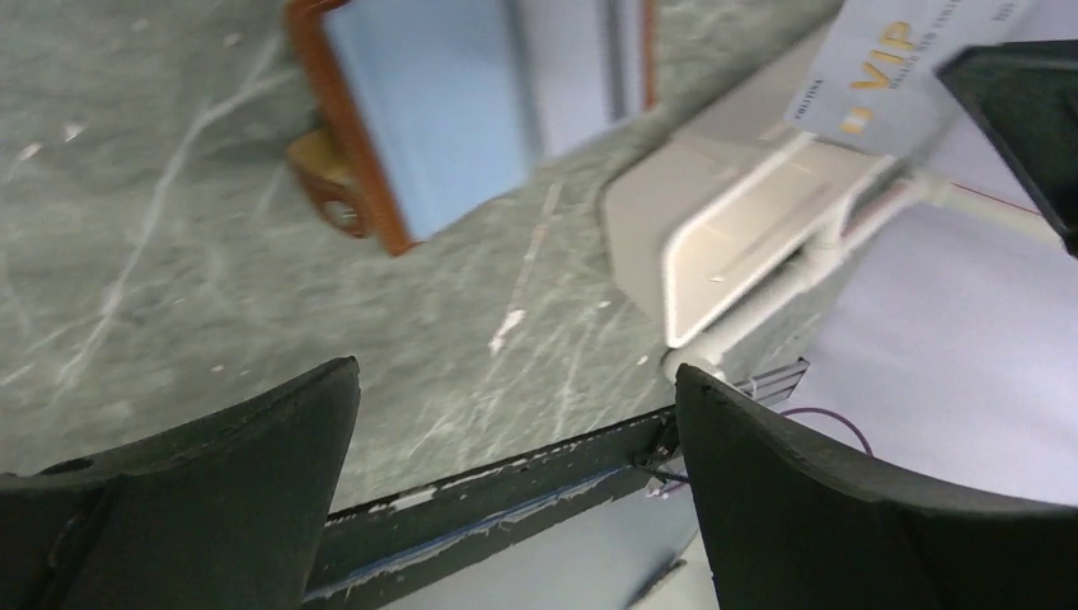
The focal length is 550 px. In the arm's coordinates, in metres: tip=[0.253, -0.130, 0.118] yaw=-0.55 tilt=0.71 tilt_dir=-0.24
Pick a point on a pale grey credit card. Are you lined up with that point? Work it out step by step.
Pale grey credit card: at (873, 102)
Going straight down, the gripper lands at: (349, 214)
Error right in the picture ≈ 0.179 m
Error up in the picture ≈ 0.036 m
Picture right, in the arm's axes = (cos(yaw), sin(yaw)) = (cos(-0.55), sin(-0.55)) = (0.853, -0.523)
Picture up, in the arm's axes = (-sin(yaw), cos(yaw)) = (0.523, 0.853)
Move = error right × picture right + error up × picture up = 0.179 × (0.853, -0.523) + 0.036 × (0.523, 0.853) = (0.172, -0.063) m
New position = tip + move = (0.253, -0.130) + (0.172, -0.063) = (0.425, -0.193) m
Length of the move = √(0.172² + (-0.063)²) = 0.183 m
Lined up (within 0.02 m)? 0.183 ≥ 0.02, so no
